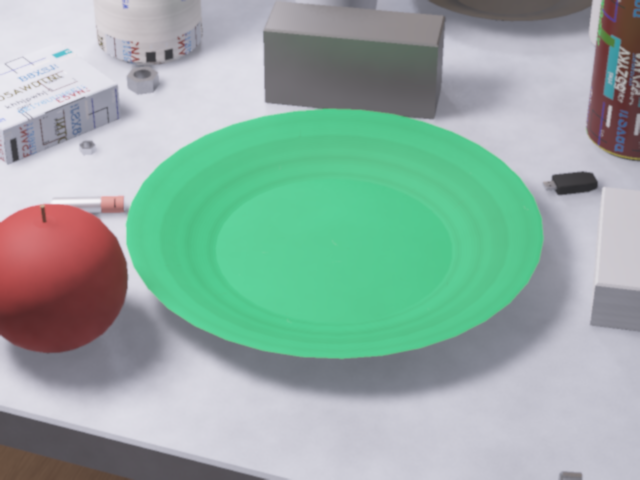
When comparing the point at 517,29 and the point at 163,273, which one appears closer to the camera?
the point at 163,273

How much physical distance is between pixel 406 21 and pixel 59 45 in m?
0.238

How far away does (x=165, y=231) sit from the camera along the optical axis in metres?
0.931

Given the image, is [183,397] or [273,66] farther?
[273,66]

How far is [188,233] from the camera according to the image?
939 millimetres

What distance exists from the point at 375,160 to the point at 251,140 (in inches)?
3.14

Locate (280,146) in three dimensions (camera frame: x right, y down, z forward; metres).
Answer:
(-0.025, -0.060, 1.005)

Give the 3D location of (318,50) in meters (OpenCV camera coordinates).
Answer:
(-0.001, -0.125, 1.039)

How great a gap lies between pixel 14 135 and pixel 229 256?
0.176 m

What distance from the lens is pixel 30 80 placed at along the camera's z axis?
3.420 ft

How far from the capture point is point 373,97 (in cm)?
105.3

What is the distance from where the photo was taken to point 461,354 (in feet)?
2.844

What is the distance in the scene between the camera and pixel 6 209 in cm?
97.4

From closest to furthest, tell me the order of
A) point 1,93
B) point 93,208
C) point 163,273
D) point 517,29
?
point 163,273, point 93,208, point 1,93, point 517,29

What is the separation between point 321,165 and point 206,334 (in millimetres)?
169

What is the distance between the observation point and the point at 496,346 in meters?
0.872

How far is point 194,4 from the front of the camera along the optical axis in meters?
1.102
